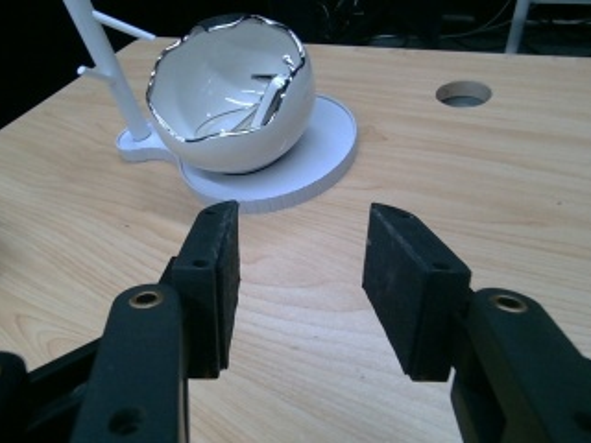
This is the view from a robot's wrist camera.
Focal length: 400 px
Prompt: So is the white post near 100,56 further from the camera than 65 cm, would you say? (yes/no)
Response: no

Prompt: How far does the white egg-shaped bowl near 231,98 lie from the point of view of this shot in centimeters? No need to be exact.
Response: 37

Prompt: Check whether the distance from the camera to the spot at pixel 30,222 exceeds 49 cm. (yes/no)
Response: no

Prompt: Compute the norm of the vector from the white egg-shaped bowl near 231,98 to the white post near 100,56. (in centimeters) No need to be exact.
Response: 12

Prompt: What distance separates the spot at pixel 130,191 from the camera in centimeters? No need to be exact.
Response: 38

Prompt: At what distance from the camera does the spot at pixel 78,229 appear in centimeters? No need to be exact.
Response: 35

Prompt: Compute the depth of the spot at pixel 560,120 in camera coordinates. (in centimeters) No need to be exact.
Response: 35

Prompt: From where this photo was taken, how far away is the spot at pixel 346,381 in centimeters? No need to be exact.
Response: 23

